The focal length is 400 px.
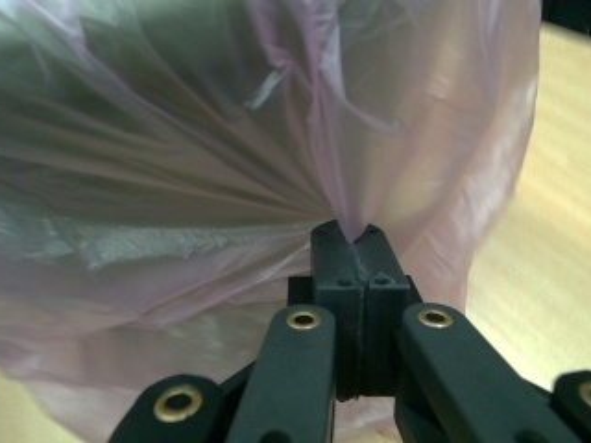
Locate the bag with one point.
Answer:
[196, 185]

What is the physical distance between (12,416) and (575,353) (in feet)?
0.997

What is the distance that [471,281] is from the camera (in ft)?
0.798

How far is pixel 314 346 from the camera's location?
63mm

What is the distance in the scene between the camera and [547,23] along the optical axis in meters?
1.407

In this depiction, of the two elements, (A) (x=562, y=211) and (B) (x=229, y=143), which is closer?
(B) (x=229, y=143)

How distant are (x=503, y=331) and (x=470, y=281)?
0.035 m

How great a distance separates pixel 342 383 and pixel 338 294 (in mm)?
18

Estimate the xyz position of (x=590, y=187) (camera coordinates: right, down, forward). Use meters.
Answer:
(0.213, -0.025, 0.282)

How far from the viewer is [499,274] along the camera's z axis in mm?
244

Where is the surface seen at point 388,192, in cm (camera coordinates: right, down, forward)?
(2.6, -0.8, 11.1)

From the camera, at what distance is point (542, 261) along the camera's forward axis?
24.6 cm

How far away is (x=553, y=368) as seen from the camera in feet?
0.668

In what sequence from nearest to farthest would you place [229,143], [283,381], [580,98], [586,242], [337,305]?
1. [283,381]
2. [337,305]
3. [229,143]
4. [586,242]
5. [580,98]

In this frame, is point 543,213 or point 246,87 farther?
point 543,213

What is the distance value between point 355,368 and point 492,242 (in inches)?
8.50

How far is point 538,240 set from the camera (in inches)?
10.09

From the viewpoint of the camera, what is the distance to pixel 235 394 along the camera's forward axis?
0.062 m
